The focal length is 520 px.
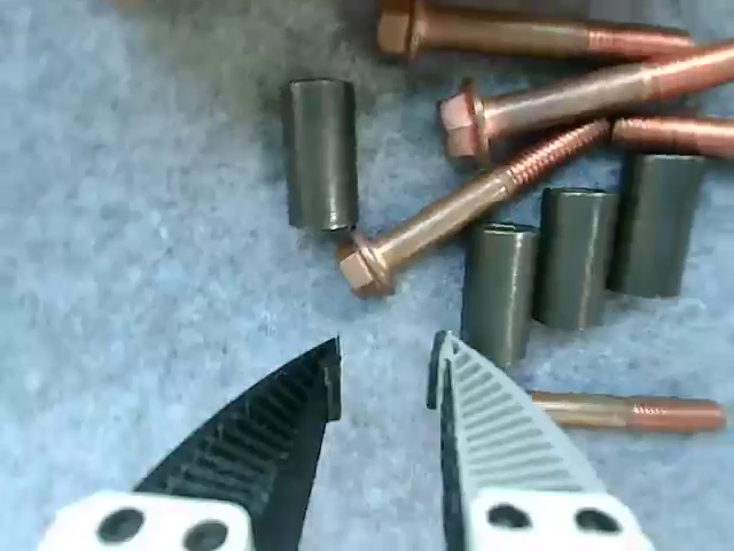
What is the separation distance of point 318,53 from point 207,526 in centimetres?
9.5

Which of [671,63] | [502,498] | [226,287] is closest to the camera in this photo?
[502,498]

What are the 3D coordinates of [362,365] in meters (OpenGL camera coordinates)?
(0.001, -0.025, -0.137)

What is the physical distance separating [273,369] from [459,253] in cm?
5.7

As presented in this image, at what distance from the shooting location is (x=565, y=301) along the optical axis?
120 mm

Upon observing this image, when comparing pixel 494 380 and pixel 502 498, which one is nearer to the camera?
pixel 502 498

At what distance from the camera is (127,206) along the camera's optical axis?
0.423 feet

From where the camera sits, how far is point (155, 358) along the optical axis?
13.9cm

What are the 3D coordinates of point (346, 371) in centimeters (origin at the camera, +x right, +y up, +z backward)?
(-0.3, -2.7, -13.8)

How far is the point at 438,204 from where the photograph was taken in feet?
0.384

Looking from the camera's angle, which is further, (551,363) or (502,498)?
(551,363)

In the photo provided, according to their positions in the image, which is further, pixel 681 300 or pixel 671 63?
pixel 681 300

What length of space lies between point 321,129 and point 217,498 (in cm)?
7.2

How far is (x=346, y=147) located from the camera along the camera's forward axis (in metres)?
0.112

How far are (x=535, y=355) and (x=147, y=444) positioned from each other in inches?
4.30

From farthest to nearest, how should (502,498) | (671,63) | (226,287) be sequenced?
1. (226,287)
2. (671,63)
3. (502,498)

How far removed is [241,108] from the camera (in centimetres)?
12.1

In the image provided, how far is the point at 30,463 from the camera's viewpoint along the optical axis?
0.489ft

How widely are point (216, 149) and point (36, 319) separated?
67mm

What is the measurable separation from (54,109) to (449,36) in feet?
0.302

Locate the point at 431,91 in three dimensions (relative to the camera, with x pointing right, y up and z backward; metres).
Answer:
(0.017, 0.041, -0.119)

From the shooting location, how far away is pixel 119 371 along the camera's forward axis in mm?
141

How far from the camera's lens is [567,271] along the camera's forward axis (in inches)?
4.62
